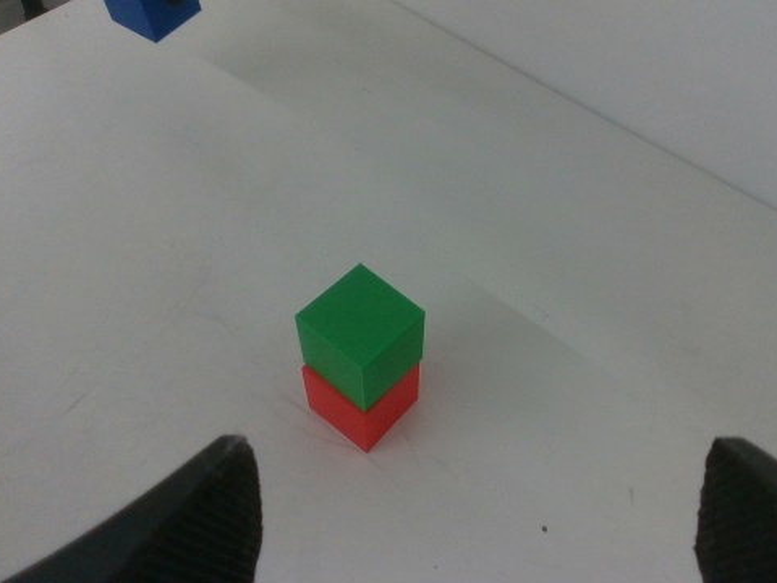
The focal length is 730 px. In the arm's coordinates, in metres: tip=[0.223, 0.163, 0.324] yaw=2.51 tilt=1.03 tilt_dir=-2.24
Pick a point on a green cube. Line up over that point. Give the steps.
Green cube: at (360, 323)
Going straight down, the gripper lands: below the picture
Error right in the picture ≈ -0.039 m
Error up in the picture ≈ 0.177 m
Picture right, in the arm's axes = (cos(yaw), sin(yaw)) = (cos(2.51), sin(2.51)) = (-0.807, 0.590)
Picture up, in the arm's axes = (-sin(yaw), cos(yaw)) = (-0.590, -0.807)
Move = error right · picture right + error up · picture up = -0.039 · (-0.807, 0.590) + 0.177 · (-0.590, -0.807) = (-0.073, -0.166) m
New position = tip + move = (0.223, 0.163) + (-0.073, -0.166) = (0.150, -0.003) m
Length of the move = √((-0.073)² + (-0.166)²) = 0.181 m
Lined up to begin with (within 0.02 m)? 0.181 ≥ 0.02, so no
